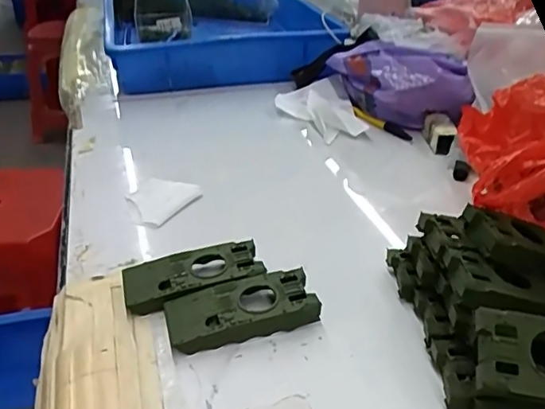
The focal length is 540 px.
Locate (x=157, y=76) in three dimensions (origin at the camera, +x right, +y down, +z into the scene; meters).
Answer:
(-0.164, -0.182, 0.775)

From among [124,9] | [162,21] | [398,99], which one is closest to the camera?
[398,99]

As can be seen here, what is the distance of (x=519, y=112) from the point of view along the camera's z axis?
16.94 inches

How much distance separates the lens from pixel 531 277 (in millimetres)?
354

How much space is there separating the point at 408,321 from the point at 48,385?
25.0 centimetres

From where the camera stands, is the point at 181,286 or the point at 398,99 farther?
the point at 398,99

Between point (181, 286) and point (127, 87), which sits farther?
point (127, 87)

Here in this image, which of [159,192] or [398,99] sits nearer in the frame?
[159,192]

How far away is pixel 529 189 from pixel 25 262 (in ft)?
2.729

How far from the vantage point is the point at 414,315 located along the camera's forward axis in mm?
403

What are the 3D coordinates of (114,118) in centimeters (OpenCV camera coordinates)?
(-22.0, -12.0, 76.0)

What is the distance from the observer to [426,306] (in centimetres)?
38.2

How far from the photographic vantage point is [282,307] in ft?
1.242

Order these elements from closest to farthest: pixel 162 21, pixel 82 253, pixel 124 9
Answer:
pixel 82 253 < pixel 162 21 < pixel 124 9

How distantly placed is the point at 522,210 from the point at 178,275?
11.38 inches

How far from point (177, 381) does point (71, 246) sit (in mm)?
182

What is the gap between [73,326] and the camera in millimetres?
392

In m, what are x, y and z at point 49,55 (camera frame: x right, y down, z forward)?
(-0.836, -0.560, 2.058)

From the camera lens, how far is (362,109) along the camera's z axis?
2.332ft

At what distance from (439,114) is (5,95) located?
7.476 feet

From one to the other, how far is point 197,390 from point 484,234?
0.705 ft

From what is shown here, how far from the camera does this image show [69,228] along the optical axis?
19.25 inches

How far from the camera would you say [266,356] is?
1.201 feet
